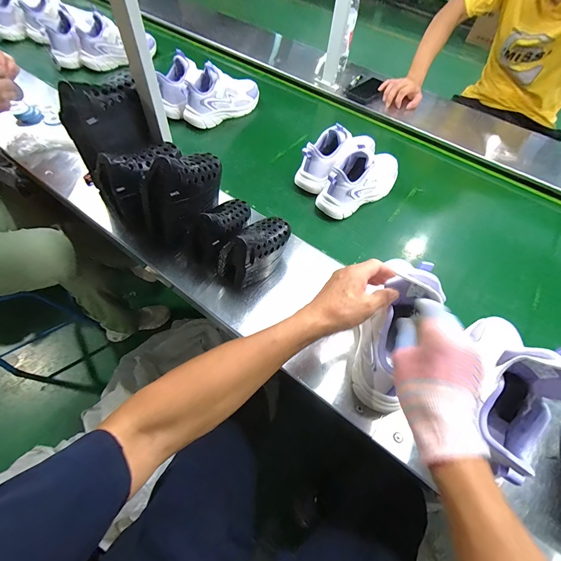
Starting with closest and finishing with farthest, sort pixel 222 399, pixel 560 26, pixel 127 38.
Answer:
pixel 222 399
pixel 127 38
pixel 560 26

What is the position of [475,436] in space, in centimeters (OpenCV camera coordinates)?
(17.7, 14.3, 26.7)

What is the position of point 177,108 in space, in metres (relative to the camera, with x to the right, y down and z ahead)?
(-0.289, -0.482, 0.819)

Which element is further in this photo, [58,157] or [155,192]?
[58,157]

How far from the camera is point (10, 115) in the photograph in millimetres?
725

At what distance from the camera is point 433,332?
0.965 ft

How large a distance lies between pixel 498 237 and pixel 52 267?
3.261 ft

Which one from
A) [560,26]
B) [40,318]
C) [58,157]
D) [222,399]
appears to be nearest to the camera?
[222,399]

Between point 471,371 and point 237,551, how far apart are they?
1.404 feet

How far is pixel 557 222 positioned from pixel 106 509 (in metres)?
0.959

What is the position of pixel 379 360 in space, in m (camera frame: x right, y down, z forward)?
(0.131, 0.106, 0.387)

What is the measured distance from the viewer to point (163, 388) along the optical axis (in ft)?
0.976

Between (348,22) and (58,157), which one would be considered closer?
(58,157)

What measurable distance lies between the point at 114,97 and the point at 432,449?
2.152 feet

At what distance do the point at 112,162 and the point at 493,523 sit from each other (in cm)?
60.9

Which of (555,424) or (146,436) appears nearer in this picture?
(146,436)

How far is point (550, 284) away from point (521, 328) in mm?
141

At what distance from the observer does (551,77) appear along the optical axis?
0.945 meters

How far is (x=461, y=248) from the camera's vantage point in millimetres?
641

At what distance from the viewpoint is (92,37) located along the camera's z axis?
0.884 m

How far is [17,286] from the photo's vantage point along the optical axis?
65.3 centimetres

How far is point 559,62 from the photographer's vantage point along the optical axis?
0.906 meters

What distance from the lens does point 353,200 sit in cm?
64.3
